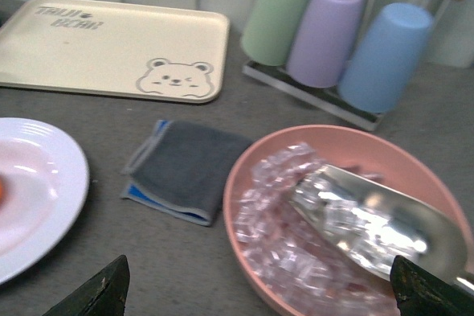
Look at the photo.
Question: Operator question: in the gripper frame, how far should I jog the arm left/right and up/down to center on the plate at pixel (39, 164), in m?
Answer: 0.230 meters to the left and 0.090 meters down

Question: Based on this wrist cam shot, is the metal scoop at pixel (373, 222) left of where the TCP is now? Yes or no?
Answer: no

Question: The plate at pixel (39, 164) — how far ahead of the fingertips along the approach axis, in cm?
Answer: approximately 26.5 centimeters

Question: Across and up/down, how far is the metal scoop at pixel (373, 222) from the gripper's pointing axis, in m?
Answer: 0.117 meters to the right and 0.089 meters down

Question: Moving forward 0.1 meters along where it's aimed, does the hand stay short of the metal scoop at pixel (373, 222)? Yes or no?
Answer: yes

